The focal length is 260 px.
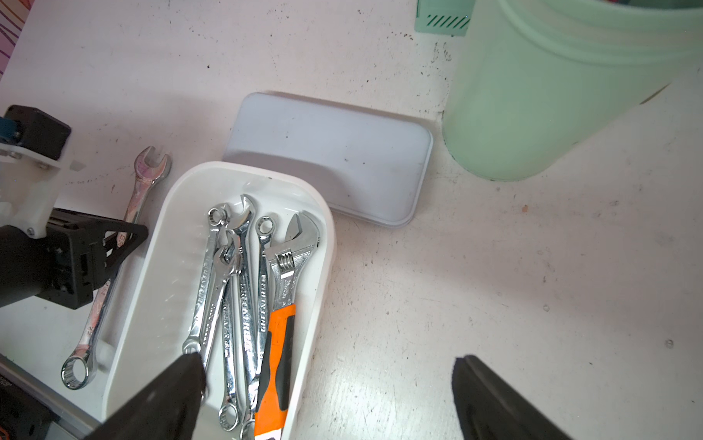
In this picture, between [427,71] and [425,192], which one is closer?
[425,192]

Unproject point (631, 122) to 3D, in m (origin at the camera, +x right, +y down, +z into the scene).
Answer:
(0.241, -0.079, 0.242)

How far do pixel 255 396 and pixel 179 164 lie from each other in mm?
262

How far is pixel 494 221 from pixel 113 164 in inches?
18.17

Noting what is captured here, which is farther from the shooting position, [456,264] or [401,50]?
[401,50]

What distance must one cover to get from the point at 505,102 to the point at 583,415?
22.8cm

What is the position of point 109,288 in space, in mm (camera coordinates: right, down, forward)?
(-288, 75, 289)

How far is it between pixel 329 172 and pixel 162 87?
282 millimetres

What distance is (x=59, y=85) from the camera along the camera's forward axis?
37.6cm

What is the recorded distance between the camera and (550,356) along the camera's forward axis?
22.1cm

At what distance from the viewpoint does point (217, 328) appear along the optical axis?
268mm

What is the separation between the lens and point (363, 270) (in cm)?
25.6

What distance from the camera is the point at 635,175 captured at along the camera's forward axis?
0.771 ft

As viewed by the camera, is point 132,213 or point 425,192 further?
point 132,213

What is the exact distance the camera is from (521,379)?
0.723 feet

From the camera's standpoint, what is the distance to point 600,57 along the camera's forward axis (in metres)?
0.114

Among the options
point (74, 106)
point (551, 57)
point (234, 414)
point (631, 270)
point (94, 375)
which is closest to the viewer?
point (551, 57)

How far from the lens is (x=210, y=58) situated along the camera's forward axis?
33.4 centimetres

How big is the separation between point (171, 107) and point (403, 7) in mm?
310

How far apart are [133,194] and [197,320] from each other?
17.3 cm

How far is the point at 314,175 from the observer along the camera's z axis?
25.3 centimetres

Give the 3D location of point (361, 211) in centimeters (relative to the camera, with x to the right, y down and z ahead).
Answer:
(0.8, -0.7, 24.0)

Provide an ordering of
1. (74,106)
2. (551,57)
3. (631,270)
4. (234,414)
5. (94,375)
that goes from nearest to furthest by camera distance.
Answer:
(551,57) → (631,270) → (234,414) → (94,375) → (74,106)
